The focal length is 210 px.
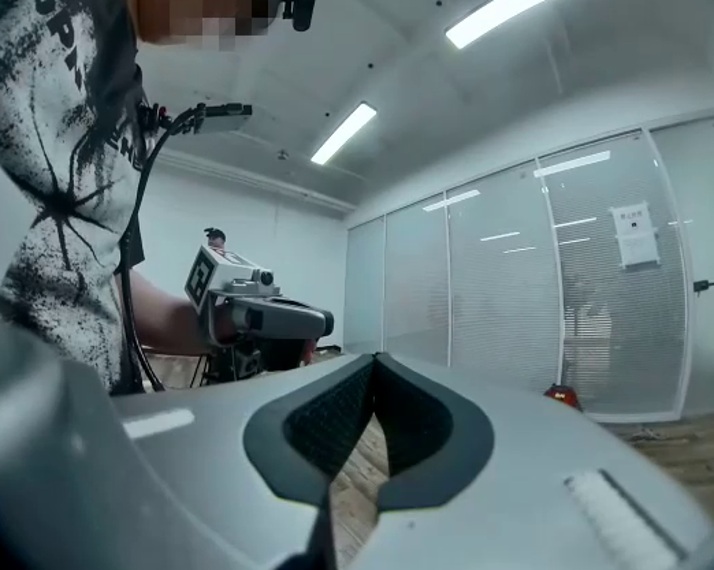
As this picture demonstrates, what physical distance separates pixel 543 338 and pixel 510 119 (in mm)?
2276

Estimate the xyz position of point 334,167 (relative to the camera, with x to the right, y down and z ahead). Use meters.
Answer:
(-0.404, -1.929, 3.078)

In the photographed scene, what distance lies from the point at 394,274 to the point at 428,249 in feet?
2.08

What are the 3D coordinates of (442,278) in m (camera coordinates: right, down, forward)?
(0.962, -0.063, 2.213)

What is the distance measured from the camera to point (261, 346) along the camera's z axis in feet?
0.79

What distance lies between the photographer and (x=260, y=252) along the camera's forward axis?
324.0 cm

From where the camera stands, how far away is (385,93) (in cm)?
202.2

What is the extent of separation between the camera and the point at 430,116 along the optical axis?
221.2 centimetres

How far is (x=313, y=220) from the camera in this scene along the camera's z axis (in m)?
3.68

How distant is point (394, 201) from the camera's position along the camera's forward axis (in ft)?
9.55

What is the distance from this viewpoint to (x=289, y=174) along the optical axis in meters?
3.35

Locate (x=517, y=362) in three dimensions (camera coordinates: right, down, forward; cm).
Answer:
(141.5, 75.2, 152.3)

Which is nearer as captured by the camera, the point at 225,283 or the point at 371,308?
the point at 225,283

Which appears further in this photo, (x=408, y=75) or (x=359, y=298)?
(x=359, y=298)

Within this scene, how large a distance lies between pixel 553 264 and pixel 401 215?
78.49 inches

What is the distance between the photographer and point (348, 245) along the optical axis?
3.85 metres

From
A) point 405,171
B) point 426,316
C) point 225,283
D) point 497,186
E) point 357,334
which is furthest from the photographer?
point 357,334

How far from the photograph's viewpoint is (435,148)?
229.4cm

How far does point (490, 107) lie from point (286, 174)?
3351 millimetres

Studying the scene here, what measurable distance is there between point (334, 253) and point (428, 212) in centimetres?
197.6

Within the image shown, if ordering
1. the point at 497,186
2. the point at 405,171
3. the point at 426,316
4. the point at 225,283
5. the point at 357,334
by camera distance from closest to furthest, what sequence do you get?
the point at 225,283
the point at 497,186
the point at 426,316
the point at 405,171
the point at 357,334

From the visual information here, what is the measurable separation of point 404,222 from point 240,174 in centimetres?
263.2
